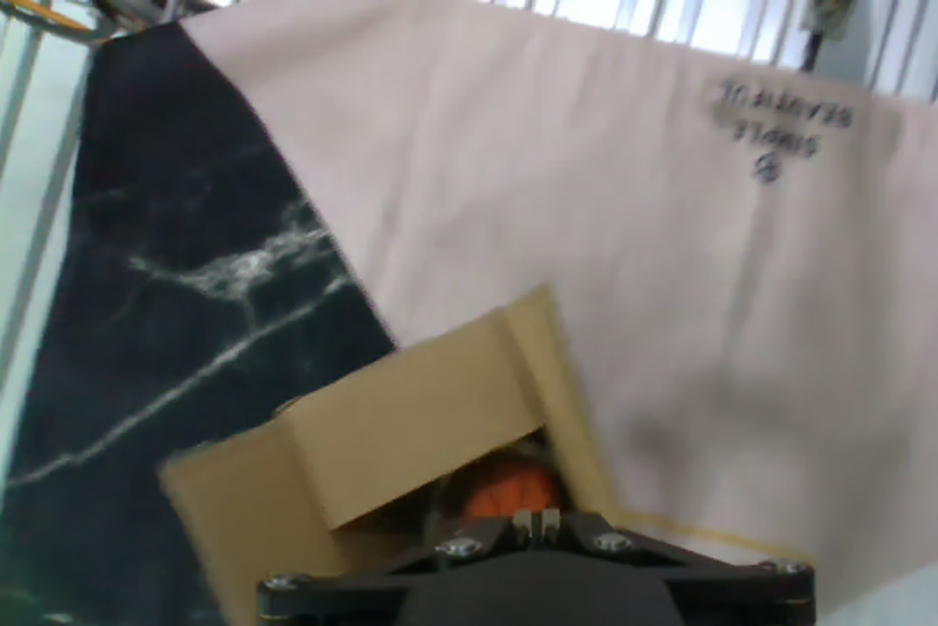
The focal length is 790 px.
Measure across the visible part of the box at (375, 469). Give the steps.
Physical span ≈ 15.9 cm
Opposite edges: (187, 530), (585, 402)
Span in pixels = √((585 - 187)² + (530 - 402)²) = 418 px
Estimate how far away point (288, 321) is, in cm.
49.3
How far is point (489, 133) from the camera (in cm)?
49.3
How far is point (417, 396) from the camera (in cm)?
34.4
